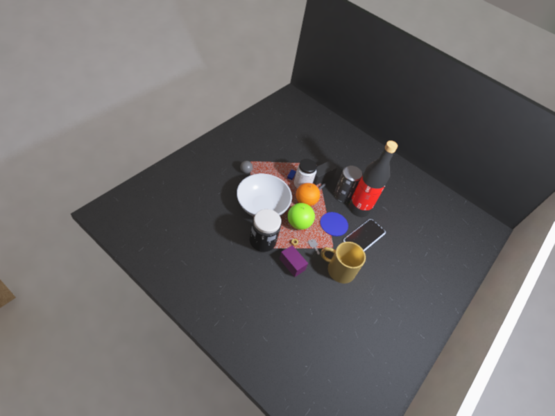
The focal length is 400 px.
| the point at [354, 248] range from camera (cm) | 117 |
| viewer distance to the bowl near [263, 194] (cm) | 134 |
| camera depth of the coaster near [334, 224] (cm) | 131 |
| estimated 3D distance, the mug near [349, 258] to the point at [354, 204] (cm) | 20 |
